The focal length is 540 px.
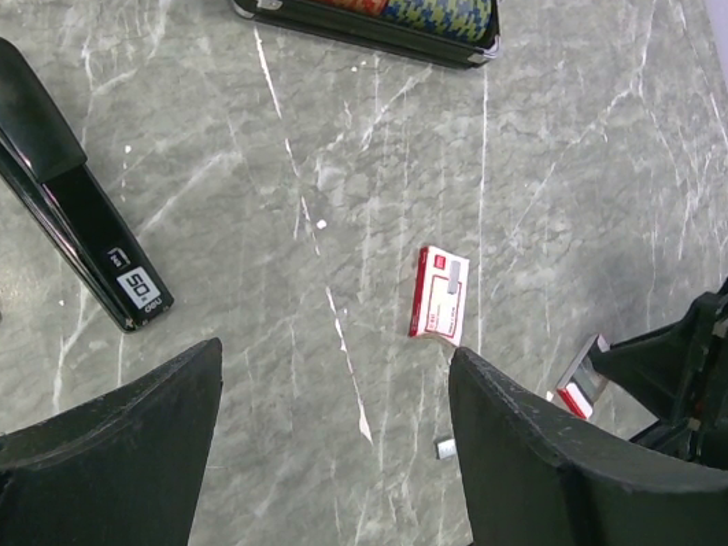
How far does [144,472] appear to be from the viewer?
9.5 cm

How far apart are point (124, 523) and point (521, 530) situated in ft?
0.212

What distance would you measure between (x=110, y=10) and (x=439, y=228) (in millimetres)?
260

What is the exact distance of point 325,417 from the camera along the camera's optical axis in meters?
0.348

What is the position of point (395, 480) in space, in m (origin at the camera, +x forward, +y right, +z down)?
(0.367, 0.022, 0.144)

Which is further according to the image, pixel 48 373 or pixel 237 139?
pixel 237 139

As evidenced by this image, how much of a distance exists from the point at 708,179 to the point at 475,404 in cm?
63.4

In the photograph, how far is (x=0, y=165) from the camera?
10.61 inches

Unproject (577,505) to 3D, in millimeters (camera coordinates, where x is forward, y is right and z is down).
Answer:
(63, 25, 28)

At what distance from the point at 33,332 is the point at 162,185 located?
0.107 metres

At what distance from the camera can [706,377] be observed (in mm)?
362

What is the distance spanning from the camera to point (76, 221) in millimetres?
249

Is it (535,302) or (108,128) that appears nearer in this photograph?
(108,128)

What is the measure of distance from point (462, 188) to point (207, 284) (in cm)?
21.8

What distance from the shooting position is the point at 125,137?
311mm

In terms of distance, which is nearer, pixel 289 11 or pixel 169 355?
pixel 169 355

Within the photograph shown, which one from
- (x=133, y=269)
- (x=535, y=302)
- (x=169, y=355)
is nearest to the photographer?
(x=133, y=269)

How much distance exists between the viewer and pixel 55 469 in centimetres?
6.7

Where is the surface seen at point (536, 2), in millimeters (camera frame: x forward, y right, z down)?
(506, 161, -252)

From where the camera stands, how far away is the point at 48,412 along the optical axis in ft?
0.897

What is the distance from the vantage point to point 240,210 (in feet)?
1.113

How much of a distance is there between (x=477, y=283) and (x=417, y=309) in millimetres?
68

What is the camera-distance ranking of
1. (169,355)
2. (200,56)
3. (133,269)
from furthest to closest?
(200,56)
(169,355)
(133,269)
